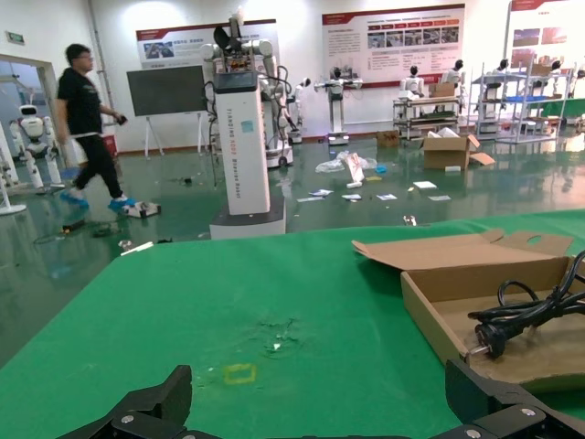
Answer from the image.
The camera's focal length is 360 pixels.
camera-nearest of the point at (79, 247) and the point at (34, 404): the point at (34, 404)
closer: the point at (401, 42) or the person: the person
